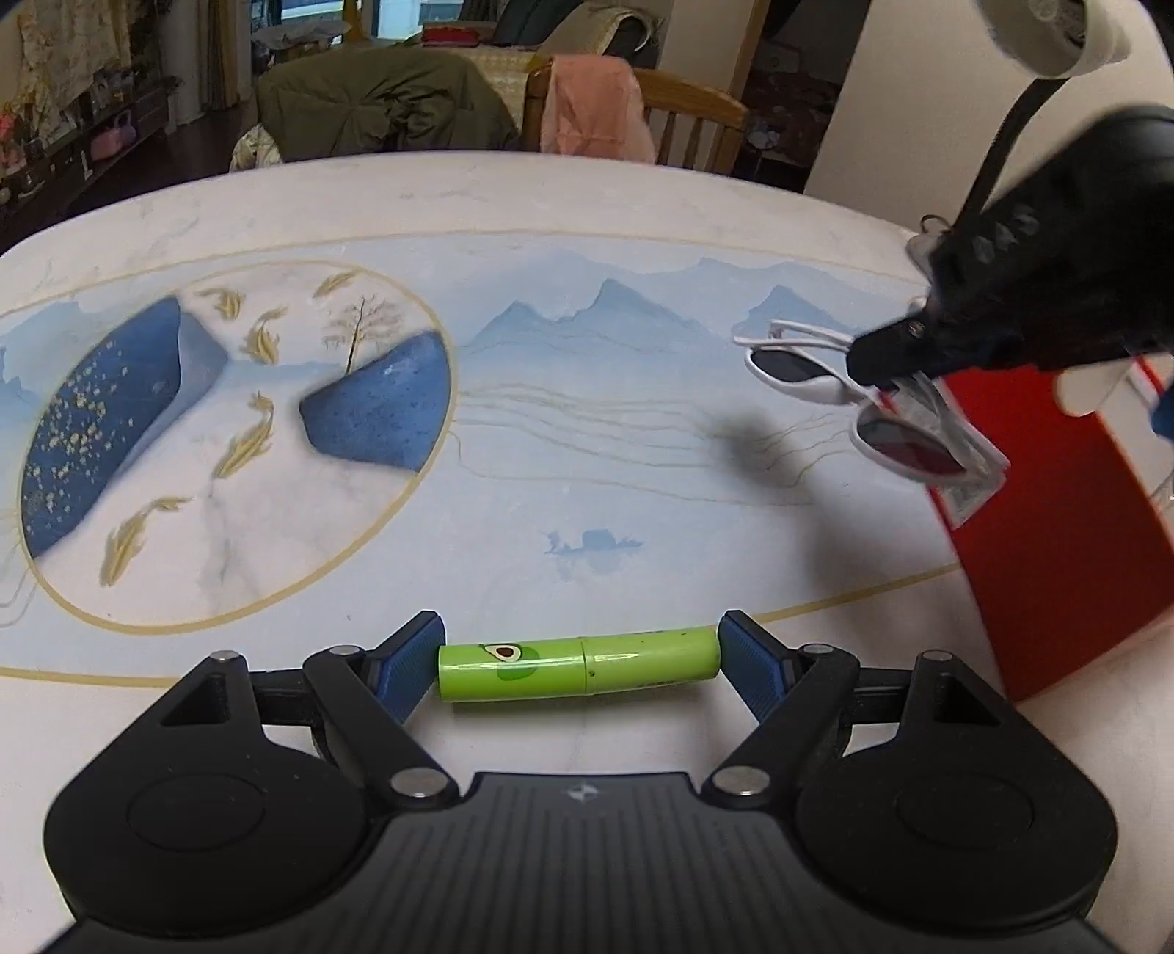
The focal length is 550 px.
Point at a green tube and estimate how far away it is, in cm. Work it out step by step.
Location: (637, 660)
Endpoints: (577, 637), (581, 694)
Apparent size = sqrt((581 - 577)^2 + (694 - 637)^2) = 57 px
Real size: about 1.5 cm
Distance = focal length * real size / apparent size = 550 * 1.5 / 57 = 14.5 cm
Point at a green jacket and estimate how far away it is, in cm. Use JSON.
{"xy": [344, 100], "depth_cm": 84.1}
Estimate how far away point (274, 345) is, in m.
0.25
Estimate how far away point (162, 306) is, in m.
0.26
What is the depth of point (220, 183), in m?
0.38
